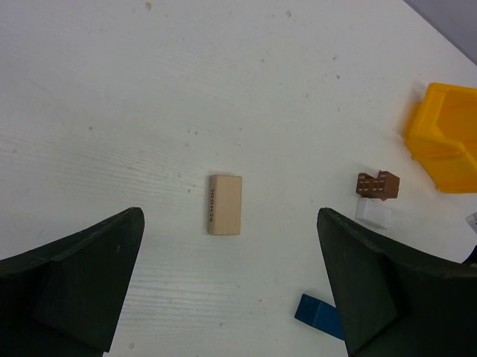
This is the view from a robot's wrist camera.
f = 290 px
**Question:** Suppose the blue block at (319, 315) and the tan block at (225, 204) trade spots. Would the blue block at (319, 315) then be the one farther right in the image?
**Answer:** No

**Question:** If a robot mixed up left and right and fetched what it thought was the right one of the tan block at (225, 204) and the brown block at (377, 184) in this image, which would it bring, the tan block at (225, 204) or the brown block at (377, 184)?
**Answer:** The tan block

